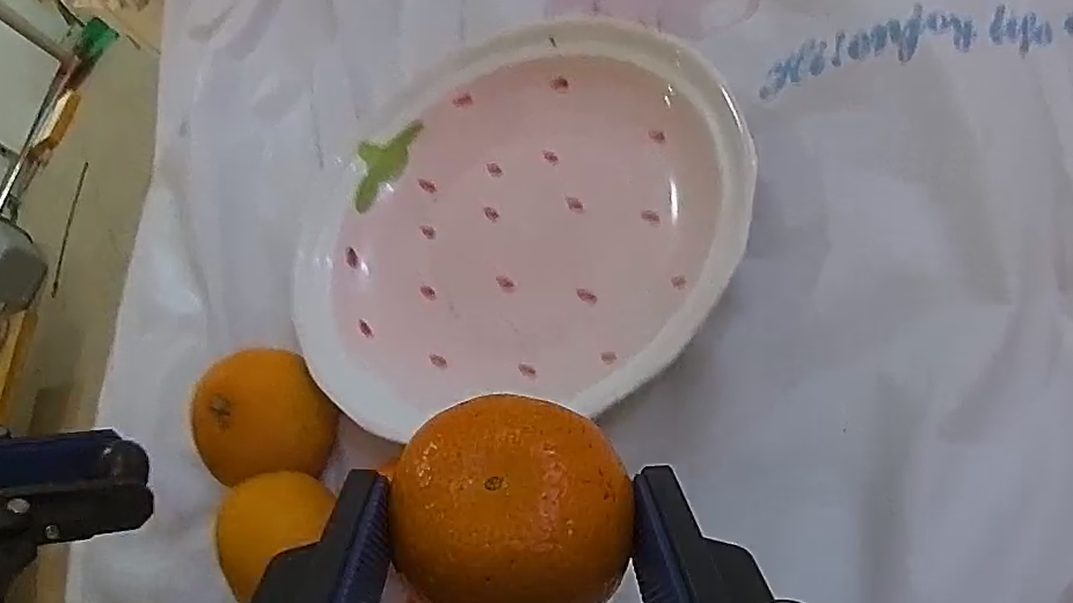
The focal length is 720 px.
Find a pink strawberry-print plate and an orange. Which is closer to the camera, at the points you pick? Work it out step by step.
Pink strawberry-print plate: at (541, 223), depth ≈ 29.8 cm
Orange: at (510, 495), depth ≈ 10.5 cm
Comparison: 10.5 < 29.8
Closer to the camera: orange
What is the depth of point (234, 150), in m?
0.381
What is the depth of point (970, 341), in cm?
18.6
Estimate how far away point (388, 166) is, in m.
0.333
